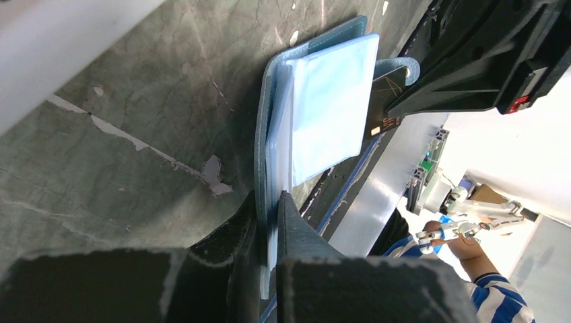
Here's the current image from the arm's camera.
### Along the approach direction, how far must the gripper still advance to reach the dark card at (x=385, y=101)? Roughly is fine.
4 inches ahead.

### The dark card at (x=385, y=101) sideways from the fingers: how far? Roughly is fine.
Just about 3 inches right.

